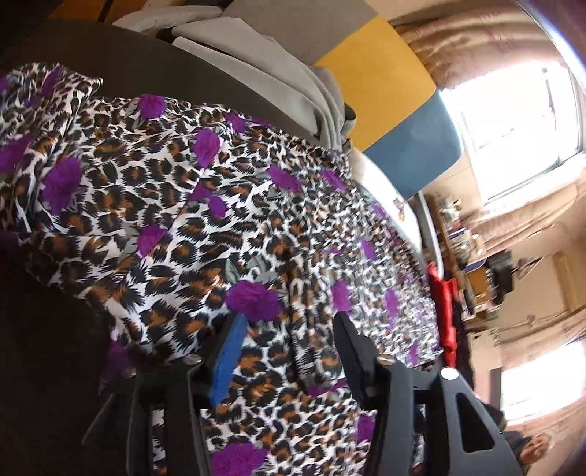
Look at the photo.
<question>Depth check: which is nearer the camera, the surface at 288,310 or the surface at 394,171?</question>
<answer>The surface at 288,310</answer>
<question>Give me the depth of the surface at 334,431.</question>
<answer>Approximately 128 millimetres</answer>
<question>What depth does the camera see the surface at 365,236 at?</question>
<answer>Approximately 255 millimetres</answer>
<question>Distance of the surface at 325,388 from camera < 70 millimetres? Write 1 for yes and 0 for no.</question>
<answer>0</answer>
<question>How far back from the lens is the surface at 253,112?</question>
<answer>Approximately 232 millimetres</answer>
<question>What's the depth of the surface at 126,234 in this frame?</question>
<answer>Approximately 94 millimetres</answer>
